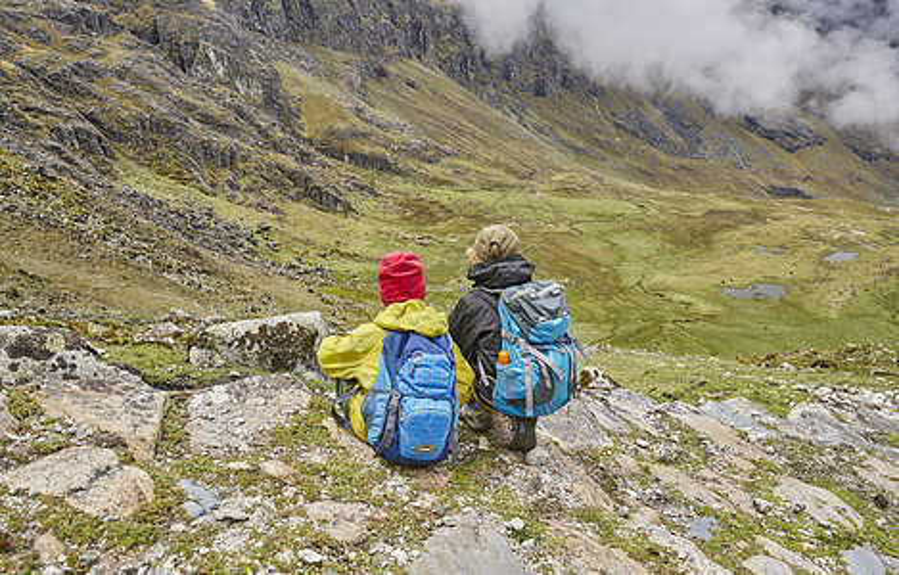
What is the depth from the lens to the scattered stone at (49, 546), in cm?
401.0
